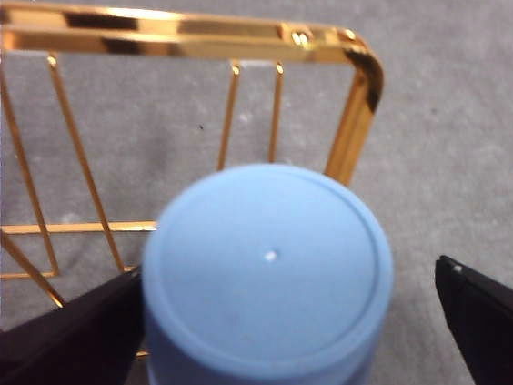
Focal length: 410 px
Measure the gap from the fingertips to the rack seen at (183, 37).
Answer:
Approx. 0.077 m
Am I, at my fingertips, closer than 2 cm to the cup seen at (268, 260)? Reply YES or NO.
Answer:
NO
